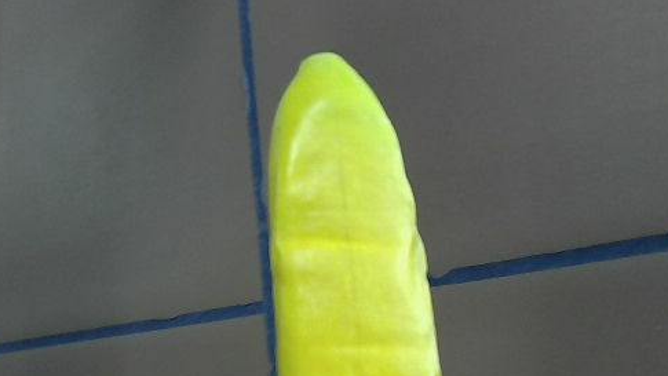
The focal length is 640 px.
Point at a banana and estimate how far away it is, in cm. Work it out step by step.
Location: (358, 361)
Edge pixels: (277, 330), (433, 319)
Size in the image = √((433 − 277)² + (330 − 319)²) = 156 px
True size ≈ 3.4 cm
Distance = focal length × true size ÷ size in the image = 640 × 3.4 ÷ 156 = 13.9 cm
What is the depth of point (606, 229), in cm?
37.4
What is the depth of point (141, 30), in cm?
58.4
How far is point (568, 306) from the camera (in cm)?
37.8
